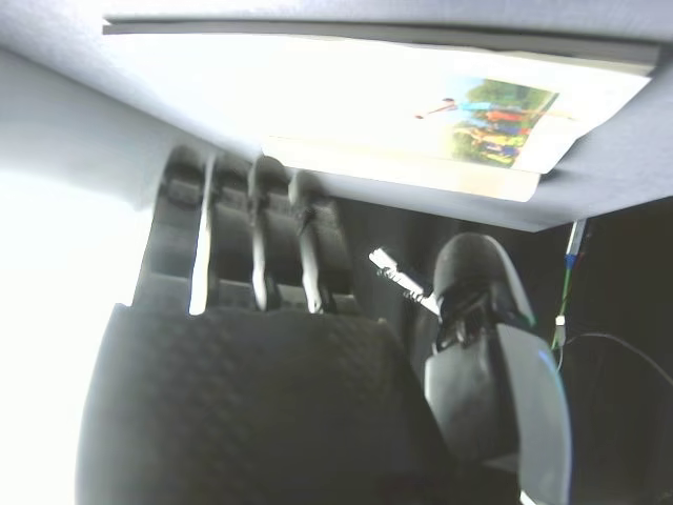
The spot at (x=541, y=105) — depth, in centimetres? It's roughly 18.9 cm from the lens.
